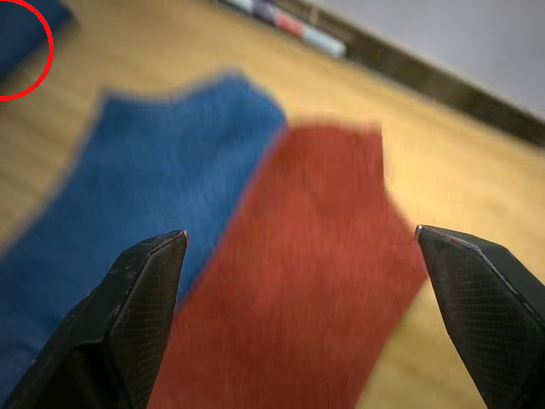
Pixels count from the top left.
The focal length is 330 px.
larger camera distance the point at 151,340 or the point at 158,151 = point at 158,151
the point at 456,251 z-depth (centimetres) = 8.3
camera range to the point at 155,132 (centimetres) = 21.4
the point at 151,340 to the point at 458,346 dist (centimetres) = 7.3
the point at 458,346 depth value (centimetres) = 8.1
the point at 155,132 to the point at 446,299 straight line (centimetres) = 19.0
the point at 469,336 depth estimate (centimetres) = 7.7
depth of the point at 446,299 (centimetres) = 8.8
